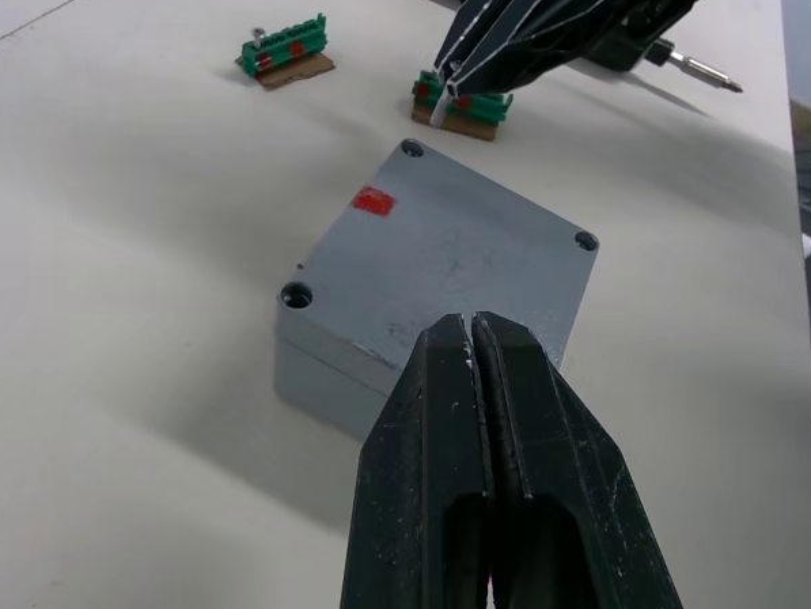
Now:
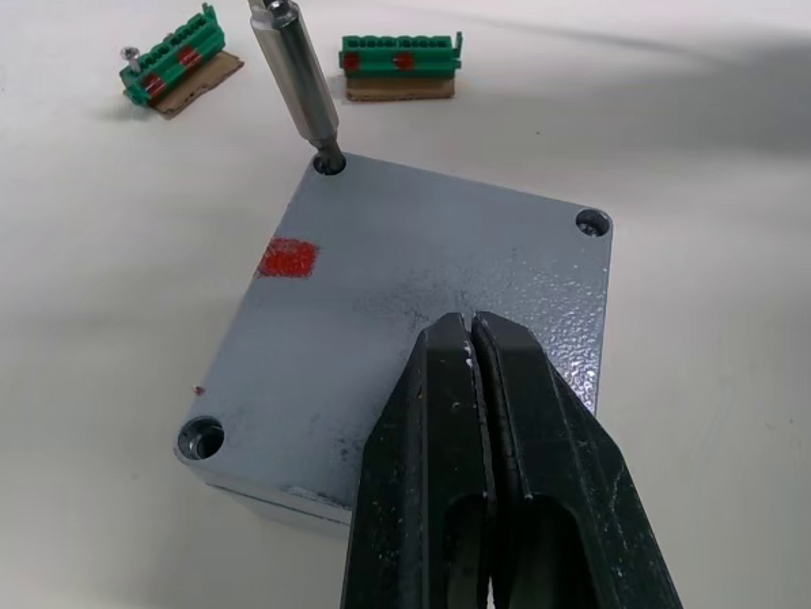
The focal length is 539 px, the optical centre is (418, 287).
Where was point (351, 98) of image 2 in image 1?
[414, 118]
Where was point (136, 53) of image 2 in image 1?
[262, 34]
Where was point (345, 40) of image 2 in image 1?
[422, 73]
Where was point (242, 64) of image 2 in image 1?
[334, 67]
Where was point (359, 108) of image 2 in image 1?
[420, 127]
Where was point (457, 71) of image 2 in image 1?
[500, 122]
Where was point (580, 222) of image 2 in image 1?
[577, 239]
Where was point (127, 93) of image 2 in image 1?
[240, 61]
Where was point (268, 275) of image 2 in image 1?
[358, 208]
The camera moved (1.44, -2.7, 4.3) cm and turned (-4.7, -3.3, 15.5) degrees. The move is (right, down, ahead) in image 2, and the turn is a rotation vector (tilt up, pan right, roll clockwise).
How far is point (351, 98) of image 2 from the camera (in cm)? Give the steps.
In image 1: (414, 118)
Lens distortion: small
Without the rotation = (414, 118) rotated by (4.7, 3.3, -15.5) degrees = (393, 72)
Parallax in x = 393 - 351 = 42 px
Pixels from centre = 393 - 418 = -25 px
Depth = (focal length · move right - pixels from centre · move ahead) / parallax = (539 · 1.44 - (-25) · 4.3) / 42 = (776.16 - (-107.5)) / 42 = 883.66 / 42 = 21.0 cm
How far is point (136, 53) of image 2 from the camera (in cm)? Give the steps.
In image 1: (262, 34)
Lens distortion: small
Without the rotation = (262, 34) rotated by (4.7, 3.3, -15.5) degrees = (221, 33)
Parallax in x = 221 - 136 = 85 px
Pixels from centre = 221 - 418 = -197 px
Depth = (focal length · move right - pixels from centre · move ahead) / parallax = (539 · 1.44 - (-197) · 4.3) / 85 = (776.16 - (-847.1)) / 85 = 1623.26 / 85 = 19.1 cm
